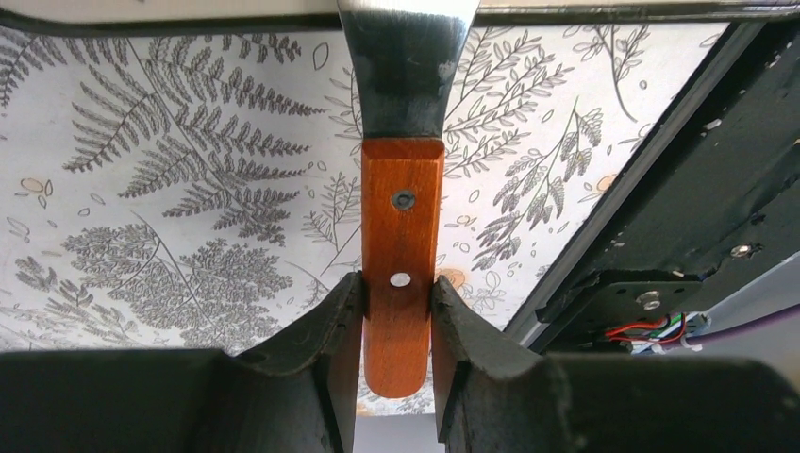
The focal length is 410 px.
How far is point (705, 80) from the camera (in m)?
0.144
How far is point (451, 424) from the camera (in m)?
0.079
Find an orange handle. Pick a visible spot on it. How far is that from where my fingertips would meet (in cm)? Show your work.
Where the fingertips would meet: pixel (396, 282), depth ≈ 14.9 cm
Orange handle: pixel (401, 160), depth ≈ 10.6 cm
Forward = object depth - fingertip depth = 10.6 - 14.9 = -4.3 cm
Right of the fingertips ≈ 0.2 cm
Down from the fingertips ≈ -3.7 cm
Straight-line distance = √(forward² + right² + down²) = √((-4.3)² + 0.2² + (-3.7)²) = 5.7 cm
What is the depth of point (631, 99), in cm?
14.8
